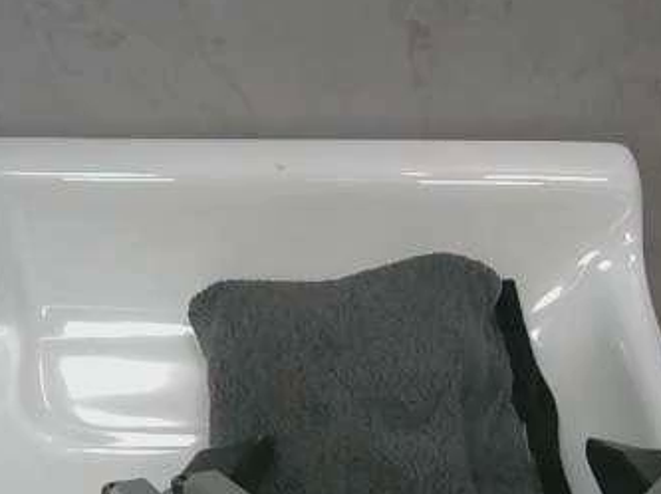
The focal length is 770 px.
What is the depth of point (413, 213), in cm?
26.7
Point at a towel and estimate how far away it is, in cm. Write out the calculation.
Location: (362, 377)
Opposite edges: (209, 426), (544, 383)
Apparent size = sqrt((544 - 209)^2 + (426 - 383)^2) = 338 px
True size: about 10.5 cm
Distance = focal length * true size / apparent size = 770 * 10.5 / 338 = 23.9 cm
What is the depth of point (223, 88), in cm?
26.5
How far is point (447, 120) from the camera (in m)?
0.28
